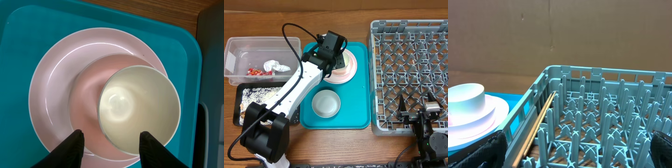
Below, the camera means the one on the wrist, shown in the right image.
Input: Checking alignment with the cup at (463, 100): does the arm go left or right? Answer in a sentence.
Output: The cup at (463, 100) is positioned to the gripper's left.
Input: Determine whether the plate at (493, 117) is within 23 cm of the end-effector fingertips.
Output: no
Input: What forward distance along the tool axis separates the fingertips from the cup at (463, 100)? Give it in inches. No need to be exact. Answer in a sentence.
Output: The forward distance from the fingertips along the gripper's pointing direction to the cup at (463, 100) is 7 in.
